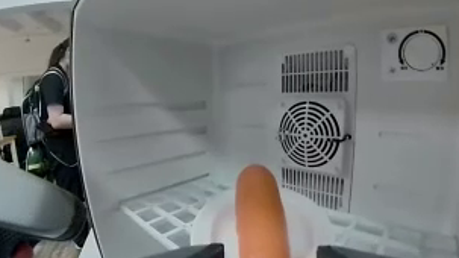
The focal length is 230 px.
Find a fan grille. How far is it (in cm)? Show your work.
Position in the image: (311, 135)
Endpoints: (295, 161), (323, 105)
Size in pixels = √((323 − 295)² + (161 − 105)²) = 63 px
Real size ≈ 8.0 cm
Depth = focal length × real size ÷ size in pixels = 230 × 8.0 ÷ 63 = 29.2 cm
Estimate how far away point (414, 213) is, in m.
0.216
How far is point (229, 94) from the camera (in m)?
0.356
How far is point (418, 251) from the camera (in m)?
0.164
